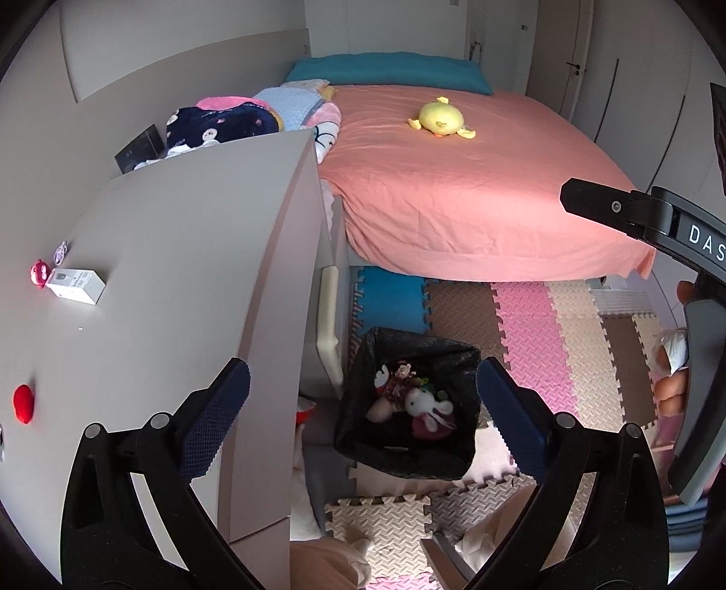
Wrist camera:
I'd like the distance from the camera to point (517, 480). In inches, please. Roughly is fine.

It's about 25 in away.

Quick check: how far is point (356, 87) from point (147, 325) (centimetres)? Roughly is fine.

I'd say 181 cm.

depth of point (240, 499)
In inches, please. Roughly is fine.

Point (240, 499) sits about 5 in away.

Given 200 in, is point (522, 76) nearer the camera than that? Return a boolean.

true

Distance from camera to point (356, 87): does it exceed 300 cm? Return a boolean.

false

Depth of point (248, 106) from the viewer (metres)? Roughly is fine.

The depth is 0.52 m.

